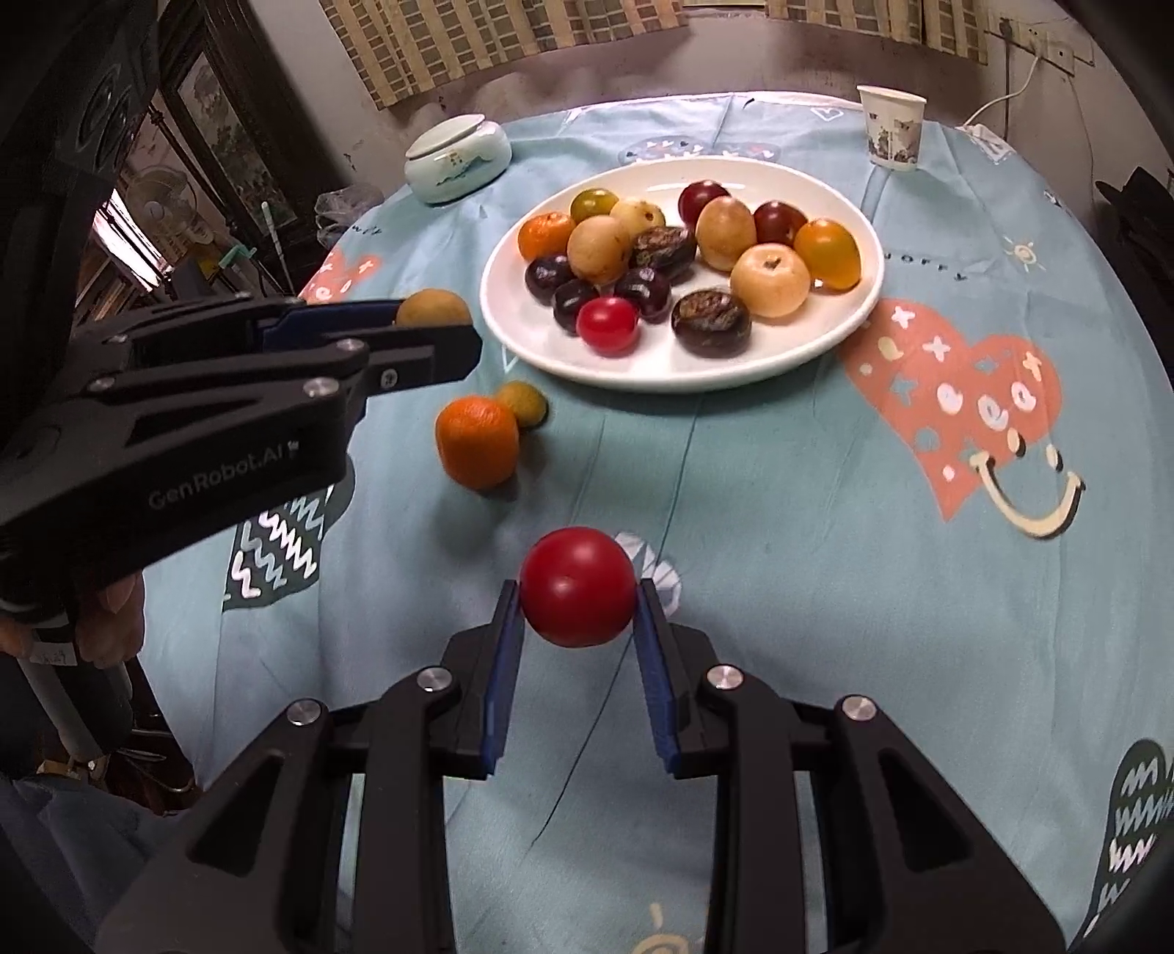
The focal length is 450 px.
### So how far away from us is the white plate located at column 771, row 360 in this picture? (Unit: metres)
0.173 m

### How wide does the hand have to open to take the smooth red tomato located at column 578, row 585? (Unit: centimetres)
2.9 cm

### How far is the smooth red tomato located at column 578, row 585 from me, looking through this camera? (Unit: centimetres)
10.5 cm

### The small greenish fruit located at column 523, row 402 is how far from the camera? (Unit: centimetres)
23.0 cm

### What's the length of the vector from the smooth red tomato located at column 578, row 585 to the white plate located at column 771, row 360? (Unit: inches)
5.1 in

